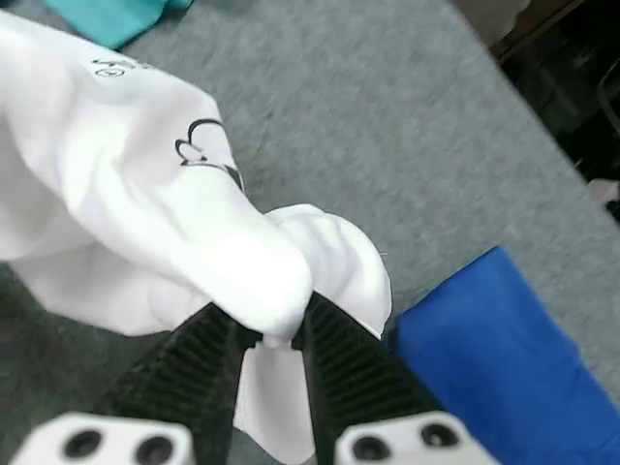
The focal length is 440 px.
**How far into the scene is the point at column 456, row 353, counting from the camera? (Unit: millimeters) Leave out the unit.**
331

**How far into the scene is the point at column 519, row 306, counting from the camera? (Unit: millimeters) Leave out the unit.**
355

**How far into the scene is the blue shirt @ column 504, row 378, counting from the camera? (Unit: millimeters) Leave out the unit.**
334

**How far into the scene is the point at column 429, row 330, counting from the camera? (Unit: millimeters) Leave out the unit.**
331

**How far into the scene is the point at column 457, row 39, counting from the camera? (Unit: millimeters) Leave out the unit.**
425

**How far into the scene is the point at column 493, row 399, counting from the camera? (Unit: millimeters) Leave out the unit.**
329

